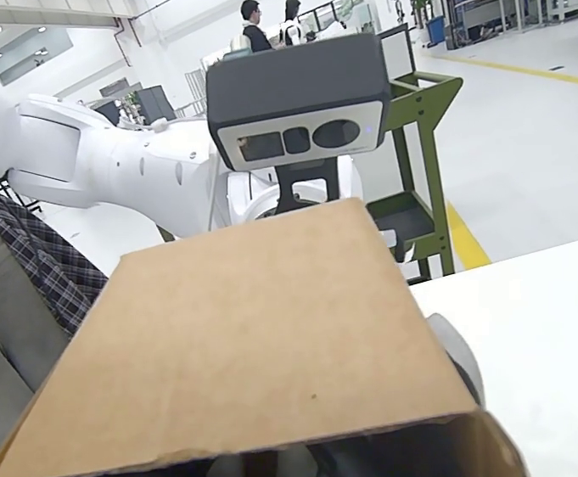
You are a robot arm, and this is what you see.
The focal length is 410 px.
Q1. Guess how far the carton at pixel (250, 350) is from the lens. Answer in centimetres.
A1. 8.0 centimetres.

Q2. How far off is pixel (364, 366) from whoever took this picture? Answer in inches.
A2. 2.8 inches.

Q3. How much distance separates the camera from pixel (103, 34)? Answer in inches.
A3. 204.2 inches.

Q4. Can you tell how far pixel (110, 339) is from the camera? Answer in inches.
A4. 3.6 inches.

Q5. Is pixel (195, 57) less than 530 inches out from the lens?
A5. Yes.

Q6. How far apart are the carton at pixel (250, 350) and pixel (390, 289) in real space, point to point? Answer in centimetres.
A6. 3.3 centimetres.

